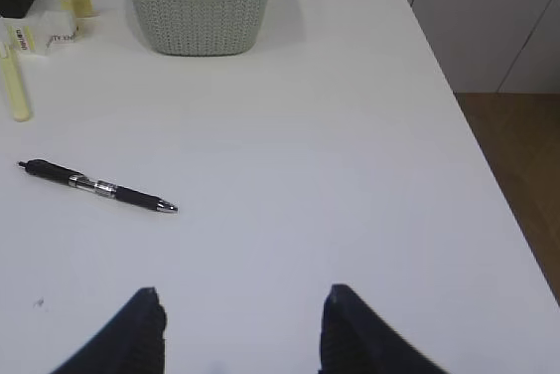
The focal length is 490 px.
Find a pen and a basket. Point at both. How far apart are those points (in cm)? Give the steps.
Pen: pixel (39, 167), depth ≈ 42.4 cm
Basket: pixel (189, 17), depth ≈ 50.0 cm
Gap in the image plane ≈ 19.9 cm
Depth gap = 50.0 - 42.4 = 7.6 cm
Straight-line distance = √(gap in the image plane² + depth gap²) = √(19.9² + 7.6²) = 21.3 cm
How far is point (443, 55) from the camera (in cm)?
153.2
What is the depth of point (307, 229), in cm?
41.2
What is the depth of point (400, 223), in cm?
42.3
